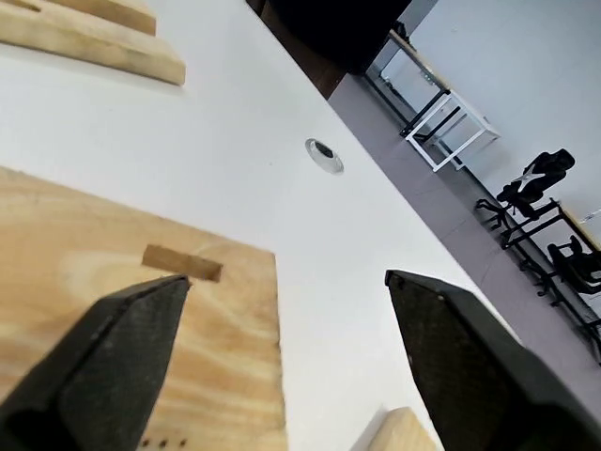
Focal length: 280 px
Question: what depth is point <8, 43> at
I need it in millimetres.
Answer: 176 mm.

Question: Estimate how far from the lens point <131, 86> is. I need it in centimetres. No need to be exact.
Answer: 22 cm.

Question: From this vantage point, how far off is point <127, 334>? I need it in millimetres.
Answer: 66 mm.

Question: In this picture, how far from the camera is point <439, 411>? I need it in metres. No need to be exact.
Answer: 0.07 m.

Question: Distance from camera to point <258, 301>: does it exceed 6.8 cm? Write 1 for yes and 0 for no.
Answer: 1

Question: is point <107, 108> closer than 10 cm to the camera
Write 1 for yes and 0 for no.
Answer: 0

